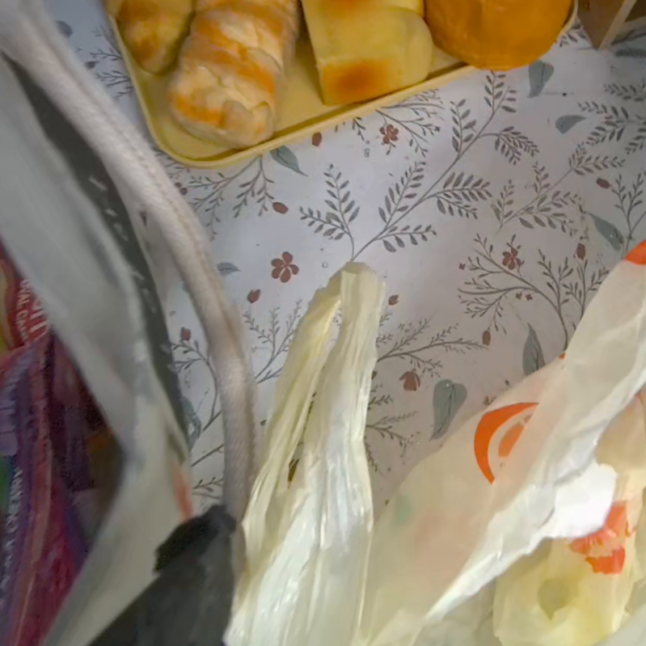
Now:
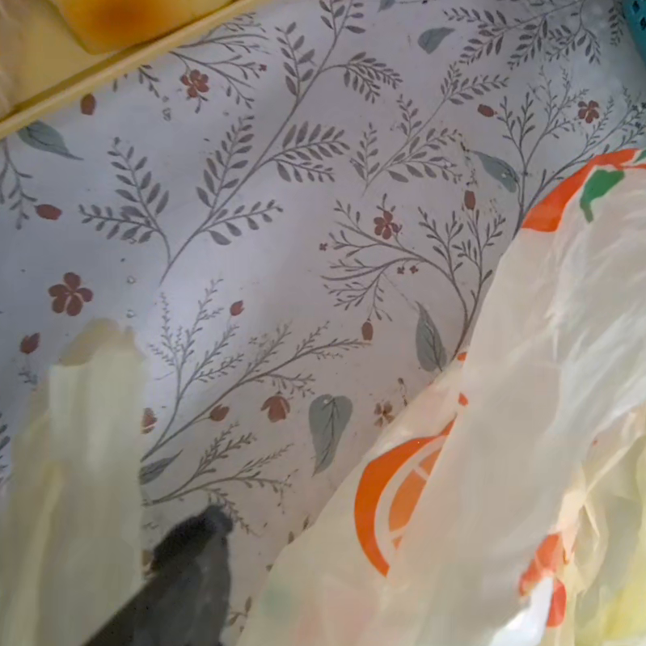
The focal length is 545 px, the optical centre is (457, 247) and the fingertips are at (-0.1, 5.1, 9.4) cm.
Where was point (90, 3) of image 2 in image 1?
[340, 72]
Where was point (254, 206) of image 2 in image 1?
[416, 227]
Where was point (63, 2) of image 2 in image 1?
[323, 70]
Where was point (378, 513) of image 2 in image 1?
[490, 445]
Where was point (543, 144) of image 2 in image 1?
out of view
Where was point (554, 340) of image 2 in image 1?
[637, 327]
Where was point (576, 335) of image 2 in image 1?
out of view
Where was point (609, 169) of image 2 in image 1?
out of view
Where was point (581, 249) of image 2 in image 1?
out of view
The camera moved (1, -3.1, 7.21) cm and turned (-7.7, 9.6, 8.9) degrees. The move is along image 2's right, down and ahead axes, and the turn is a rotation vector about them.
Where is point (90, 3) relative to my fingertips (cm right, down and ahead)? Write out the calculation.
Same point in image 1: (340, 72)
Lens distortion: small
With the camera's turn undone = (340, 72) rotated by (7.7, -9.6, -8.9) degrees = (195, 5)
Parallax in x = 195 - 90 = 105 px
Pixels from centre = 195 - 457 = -262 px
Depth = (focal length * move right - pixels from centre * move ahead) / parallax = (545 * 1 - (-262) * 7.21) / 105 = (545 - (-1889.02)) / 105 = 2434.02 / 105 = 23.2 cm
Right of the camera: about -15.7 cm
Down from the camera: about -9.7 cm
Offset = (right, down, depth) - fingertips = (-15.7, -9.7, 23.2) - (-0.1, 5.1, 9.4) = (-15.6, -14.8, 13.8) cm
Would the fingertips close on that exact spot? no
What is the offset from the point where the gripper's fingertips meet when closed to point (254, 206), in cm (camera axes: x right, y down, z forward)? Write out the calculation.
Same point in image 1: (416, 227)
Lens distortion: small
With the camera's turn undone = (416, 227) rotated by (7.7, -9.6, -8.9) degrees = (313, 166)
Parallax in x = 313 - 254 = 59 px
Pixels from centre = 313 - 457 = -144 px
Depth = (focal length * move right - pixels from centre * move ahead) / parallax = (545 * 1 - (-144) * 7.21) / 59 = (545 - (-1038.24)) / 59 = 1583.24 / 59 = 26.8 cm
Right of the camera = (x - centre x) * depth / focal length = (254 - 457) * 26.8 / 545 = -10.0 cm
Down from the camera = (y - centre y) * depth / focal length = (206 - 247) * 26.8 / 545 = -2.0 cm
Offset = (right, down, depth) - fingertips = (-10.0, -2.0, 26.8) - (-0.1, 5.1, 9.4) = (-9.9, -7.1, 17.4) cm
Would the fingertips close on that exact spot? no
